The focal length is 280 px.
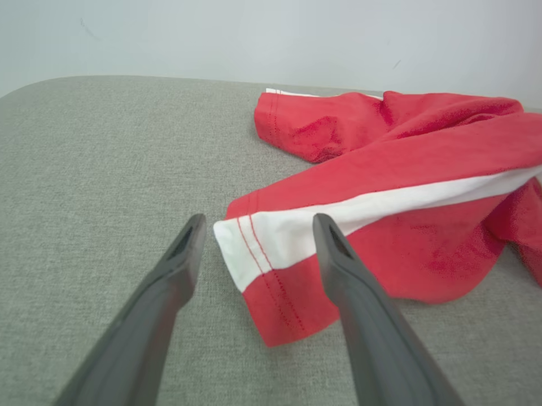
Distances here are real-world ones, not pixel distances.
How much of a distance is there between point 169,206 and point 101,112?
6.20 inches

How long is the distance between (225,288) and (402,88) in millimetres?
588

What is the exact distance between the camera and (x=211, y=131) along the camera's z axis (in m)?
0.24

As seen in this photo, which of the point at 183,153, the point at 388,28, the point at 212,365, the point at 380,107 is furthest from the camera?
the point at 388,28

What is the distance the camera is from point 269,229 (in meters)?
0.12

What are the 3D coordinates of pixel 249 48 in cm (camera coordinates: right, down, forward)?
(-3.9, -27.9, 48.4)

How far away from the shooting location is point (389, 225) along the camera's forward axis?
13.8 centimetres

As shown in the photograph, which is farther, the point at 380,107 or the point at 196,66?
the point at 196,66

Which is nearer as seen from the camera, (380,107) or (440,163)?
(440,163)

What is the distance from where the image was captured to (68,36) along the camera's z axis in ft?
1.42

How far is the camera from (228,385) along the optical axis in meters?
0.12

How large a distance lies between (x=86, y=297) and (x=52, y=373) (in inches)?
1.34

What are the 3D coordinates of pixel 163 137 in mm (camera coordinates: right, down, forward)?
(-92, -56, 228)

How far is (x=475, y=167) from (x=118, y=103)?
0.993 feet

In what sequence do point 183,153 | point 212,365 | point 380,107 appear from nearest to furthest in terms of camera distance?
point 212,365 → point 183,153 → point 380,107

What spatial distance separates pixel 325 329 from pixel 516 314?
0.11 metres

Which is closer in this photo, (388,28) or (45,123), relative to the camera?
(45,123)

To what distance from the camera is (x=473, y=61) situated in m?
0.55

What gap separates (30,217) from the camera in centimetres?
16.1

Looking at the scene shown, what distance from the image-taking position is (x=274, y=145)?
0.23m

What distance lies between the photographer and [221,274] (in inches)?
5.87

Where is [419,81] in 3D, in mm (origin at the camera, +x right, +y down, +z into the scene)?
(300, -248, 565)

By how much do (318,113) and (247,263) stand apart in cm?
15.6
